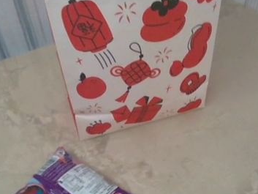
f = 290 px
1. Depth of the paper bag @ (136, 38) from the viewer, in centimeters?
About 32.3 centimeters from the camera.
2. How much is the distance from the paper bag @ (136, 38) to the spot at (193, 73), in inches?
It's about 4.6 inches.
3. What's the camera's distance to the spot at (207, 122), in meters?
I'd say 0.451 meters.
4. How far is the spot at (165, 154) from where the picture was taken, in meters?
It's 0.408 meters away.
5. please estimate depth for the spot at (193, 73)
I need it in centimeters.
The camera is 40.2 centimeters from the spot at (193, 73).
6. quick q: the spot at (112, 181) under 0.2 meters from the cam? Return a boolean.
False
